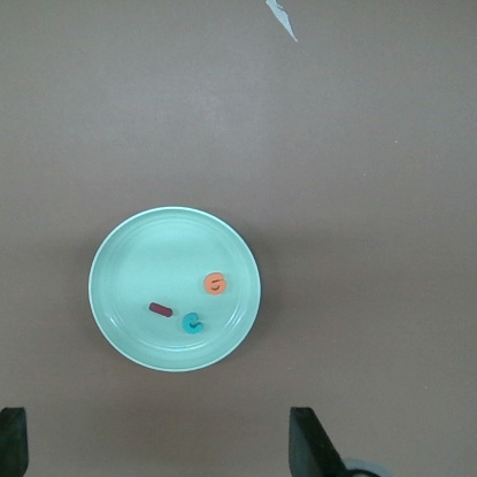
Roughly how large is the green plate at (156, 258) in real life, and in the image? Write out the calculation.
Physical size ≈ 19.8 cm
Opposite edges: (89, 289), (260, 289)
Apparent size = 260 − 89 = 171 px
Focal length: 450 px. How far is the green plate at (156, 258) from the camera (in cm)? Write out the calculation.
Distance from the camera = focal length × physical size / apparent size = 450 × 19.8 / 171 = 52.1 cm
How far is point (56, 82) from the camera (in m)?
0.497
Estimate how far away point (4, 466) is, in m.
0.131
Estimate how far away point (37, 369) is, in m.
0.563
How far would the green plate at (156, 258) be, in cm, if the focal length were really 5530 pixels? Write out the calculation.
Distance from the camera = focal length × physical size / apparent size = 5530 × 19.8 / 171 = 640.3 cm
